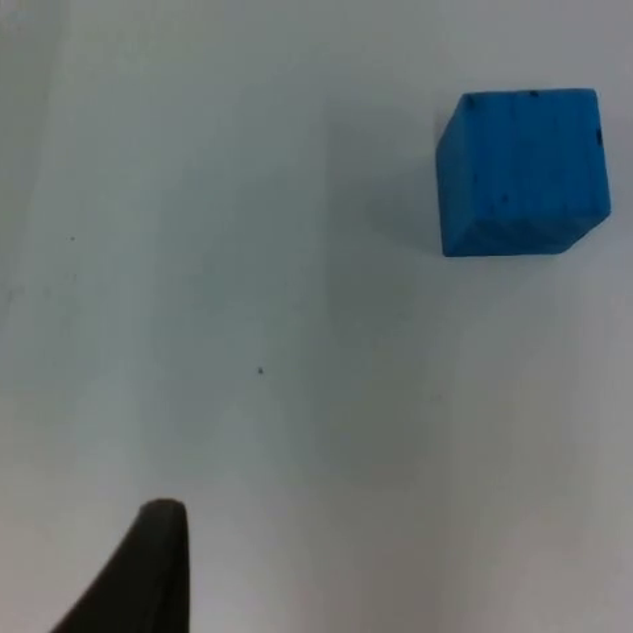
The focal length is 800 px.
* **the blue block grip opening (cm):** 6
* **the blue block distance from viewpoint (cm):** 29
